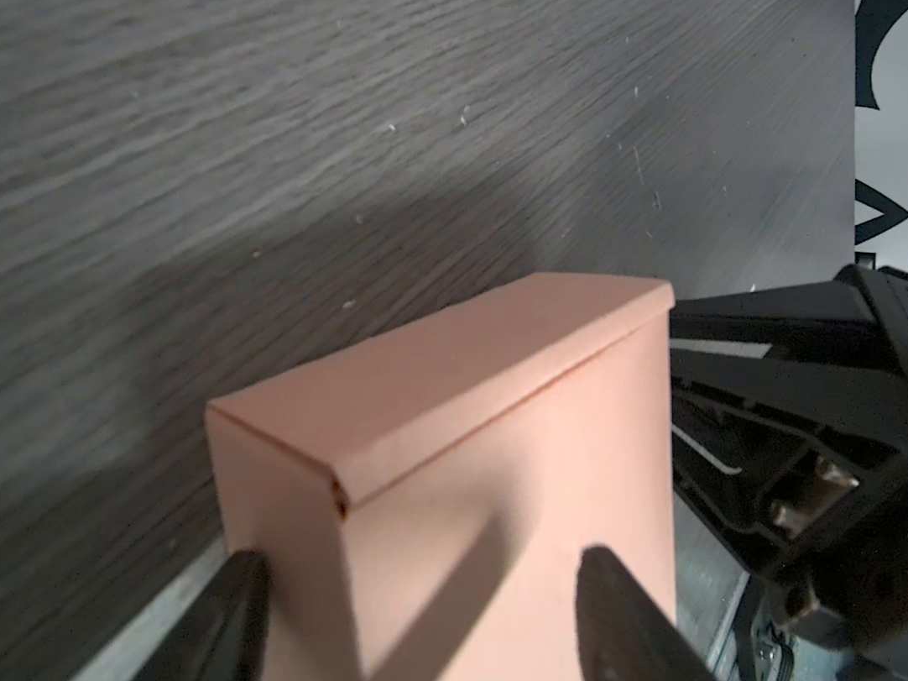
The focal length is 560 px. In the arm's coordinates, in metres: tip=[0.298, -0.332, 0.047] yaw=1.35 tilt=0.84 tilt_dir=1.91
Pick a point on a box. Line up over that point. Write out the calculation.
Box: pixel (461, 522)
Where the gripper would land: (412, 588)
Gap right in the image ≈ 0.002 m
Gap up in the image ≈ 0.014 m
Image right, in the arm's axes = (cos(yaw), sin(yaw)) = (cos(1.35), sin(1.35)) = (0.219, 0.976)
Image up, in the arm's axes = (-sin(yaw), cos(yaw)) = (-0.976, 0.219)
Move = gap right · image right + gap up · image up = 0.002 · (0.219, 0.976) + 0.014 · (-0.976, 0.219) = (-0.013, 0.005) m
New position = tip + move = (0.298, -0.332) + (-0.013, 0.005) = (0.285, -0.327) m
Length of the move = √((-0.013)² + 0.005²) = 0.014 m
Lined up before the move (within 0.02 m)? 0.014 < 0.02, so yes
